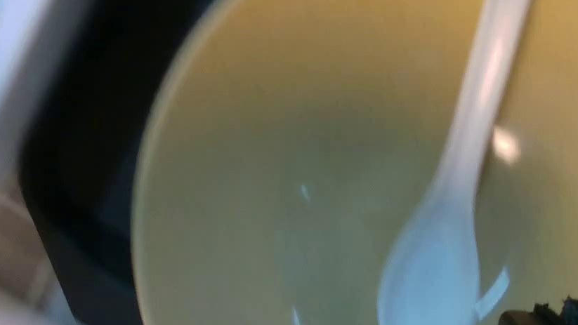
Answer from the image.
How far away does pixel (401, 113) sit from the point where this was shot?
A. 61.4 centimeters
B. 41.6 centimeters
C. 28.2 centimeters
C. 28.2 centimeters

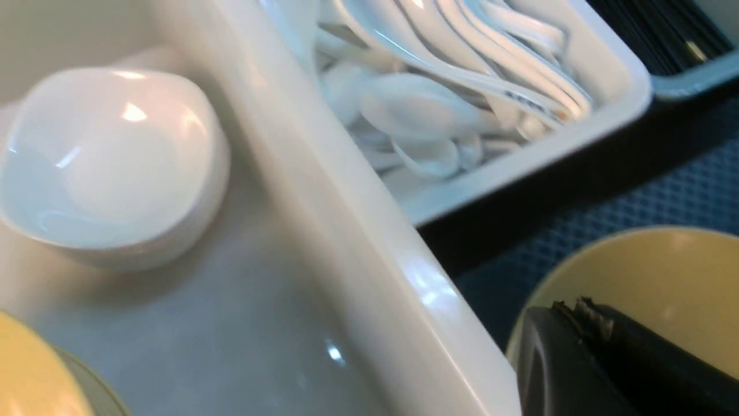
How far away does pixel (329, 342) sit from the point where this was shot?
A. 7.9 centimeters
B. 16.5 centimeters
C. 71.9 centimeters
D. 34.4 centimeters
D. 34.4 centimeters

